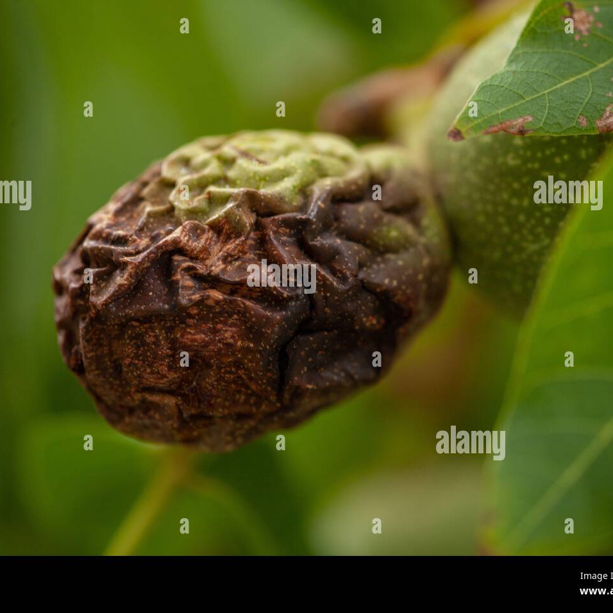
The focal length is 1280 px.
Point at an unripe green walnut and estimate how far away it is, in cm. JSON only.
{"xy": [233, 318], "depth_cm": 14.3}
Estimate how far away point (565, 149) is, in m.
0.149
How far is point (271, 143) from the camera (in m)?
0.156
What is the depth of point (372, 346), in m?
0.152
